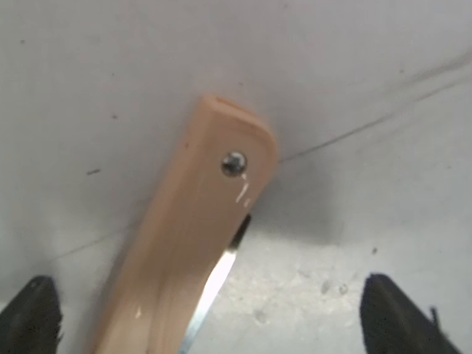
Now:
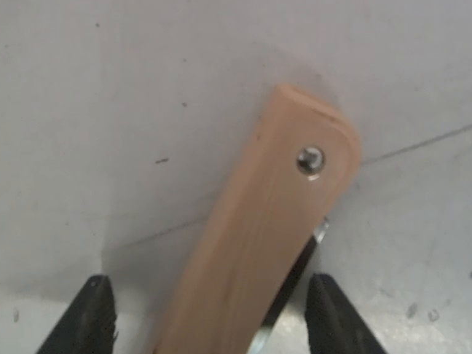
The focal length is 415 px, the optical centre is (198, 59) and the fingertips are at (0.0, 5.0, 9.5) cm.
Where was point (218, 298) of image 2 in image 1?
[152, 297]
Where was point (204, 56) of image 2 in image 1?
[131, 70]
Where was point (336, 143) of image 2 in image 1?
[257, 147]
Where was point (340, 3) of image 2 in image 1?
[257, 19]
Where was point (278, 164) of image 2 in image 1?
[204, 168]
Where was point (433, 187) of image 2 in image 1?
[341, 178]
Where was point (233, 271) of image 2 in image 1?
[166, 271]
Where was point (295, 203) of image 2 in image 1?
[222, 202]
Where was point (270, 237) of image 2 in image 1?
[199, 235]
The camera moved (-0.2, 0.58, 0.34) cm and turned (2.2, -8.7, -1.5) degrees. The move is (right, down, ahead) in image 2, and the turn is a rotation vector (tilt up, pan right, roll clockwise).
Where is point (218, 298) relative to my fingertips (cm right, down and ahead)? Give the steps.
Same point in image 1: (152, 297)
Lens distortion: small
Corrected for the turn = (152, 297) rotated by (-2.2, 8.7, 1.5) degrees = (208, 317)
Shift in y = 317 - 298 = 19 px
Pixels from centre = 317 - 59 = 258 px
Depth = (focal length * move down - pixels from centre * move ahead) / shift = (415 * 0.58 - 258 * 0.34) / 19 = (240.7 - 87.72) / 19 = 152.98 / 19 = 8.1 cm
Right of the camera ~ 0.4 cm
Down from the camera ~ 4.3 cm
Offset = (right, down, depth) - fingertips = (0.4, 4.3, 8.1) - (0.0, 5.0, 9.5) = (0.4, -0.7, -1.4) cm
Between the fingers? maybe
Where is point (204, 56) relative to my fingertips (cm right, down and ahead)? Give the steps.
Same point in image 1: (131, 70)
Lens distortion: small
Corrected for the turn = (131, 70) rotated by (-2.2, 8.7, 1.5) degrees = (194, 85)
Shift in y = 85 - 56 = 29 px
Pixels from centre = 85 - 59 = 26 px
Depth = (focal length * move down - pixels from centre * move ahead) / shift = (415 * 0.58 - 26 * 0.34) / 29 = (240.7 - 8.84) / 29 = 231.86 / 29 = 8.0 cm
Right of the camera = (x - centre x) * depth / focal length = (204 - 198) * 8.0 / 415 = 0.1 cm
Down from the camera = (y - centre y) * depth / focal length = (56 - 59) * 8.0 / 415 = -0.1 cm
Offset = (right, down, depth) - fingertips = (0.1, -0.1, 8.0) - (0.0, 5.0, 9.5) = (0.1, -5.1, -1.5) cm
Between the fingers? no
